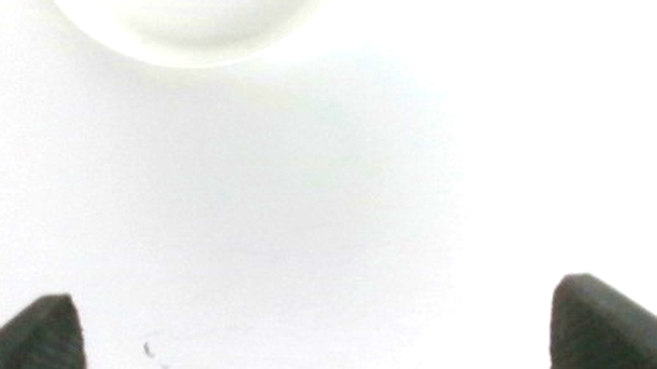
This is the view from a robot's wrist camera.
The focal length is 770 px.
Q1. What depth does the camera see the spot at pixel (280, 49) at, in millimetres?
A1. 398

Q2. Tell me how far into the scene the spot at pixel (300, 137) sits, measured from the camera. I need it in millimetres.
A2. 391

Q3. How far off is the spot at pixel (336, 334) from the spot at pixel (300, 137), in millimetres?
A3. 99

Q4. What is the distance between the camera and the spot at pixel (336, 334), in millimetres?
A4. 378

